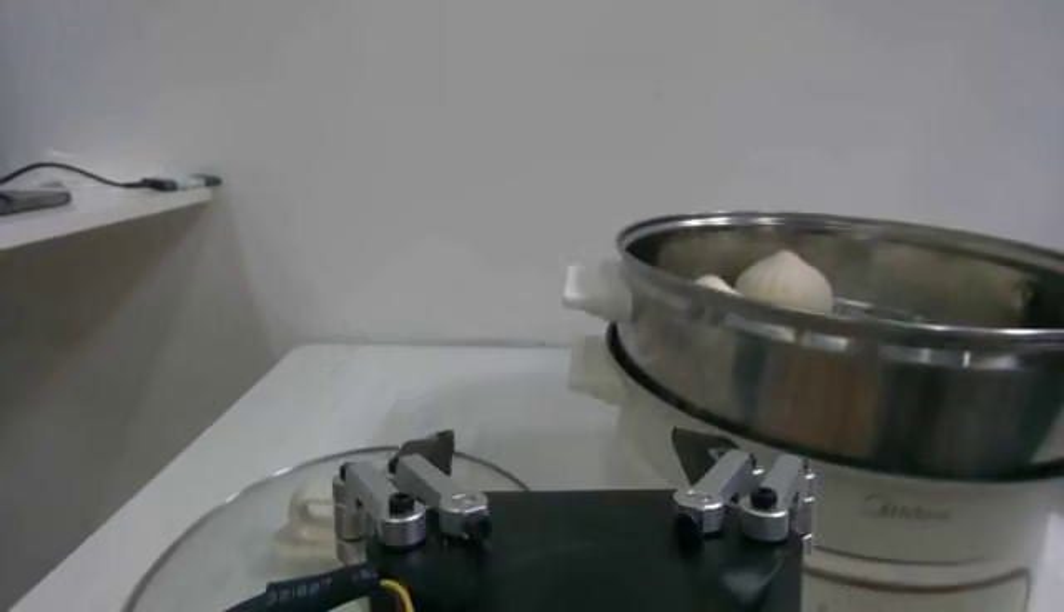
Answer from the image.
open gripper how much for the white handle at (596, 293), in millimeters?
Close to 42 millimeters.
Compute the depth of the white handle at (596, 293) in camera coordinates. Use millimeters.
Its depth is about 347 millimeters.
